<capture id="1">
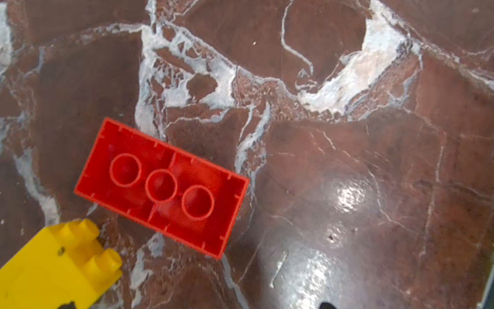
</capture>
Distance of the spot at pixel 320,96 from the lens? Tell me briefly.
15.2cm from the camera.
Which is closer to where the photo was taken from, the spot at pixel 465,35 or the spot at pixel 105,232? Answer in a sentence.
The spot at pixel 105,232 sits closer.
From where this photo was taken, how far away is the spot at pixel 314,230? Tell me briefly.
Approximately 14.4cm.
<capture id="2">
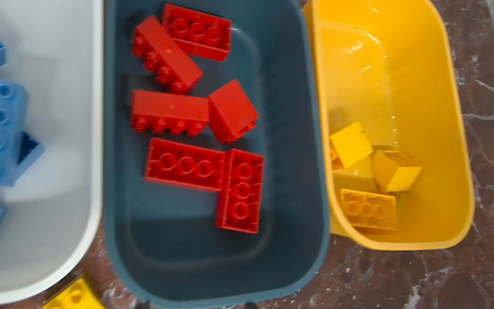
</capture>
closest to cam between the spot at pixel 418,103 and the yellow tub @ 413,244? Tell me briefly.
The yellow tub @ 413,244, I think.
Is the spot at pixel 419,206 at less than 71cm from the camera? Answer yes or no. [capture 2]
yes
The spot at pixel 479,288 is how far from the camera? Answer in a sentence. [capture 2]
It's about 39.8cm away.
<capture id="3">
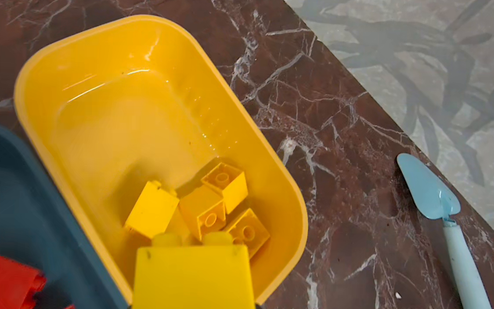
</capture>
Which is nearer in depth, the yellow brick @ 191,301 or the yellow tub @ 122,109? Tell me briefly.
The yellow brick, it seems.
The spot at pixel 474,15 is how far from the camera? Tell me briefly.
Depth: 41.2cm.
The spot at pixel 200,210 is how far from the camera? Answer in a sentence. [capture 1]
It's 11.9cm away.
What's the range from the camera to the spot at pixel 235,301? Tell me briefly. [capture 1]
13.5cm or so.
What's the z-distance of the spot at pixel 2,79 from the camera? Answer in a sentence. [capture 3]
I'd estimate 23.9cm.
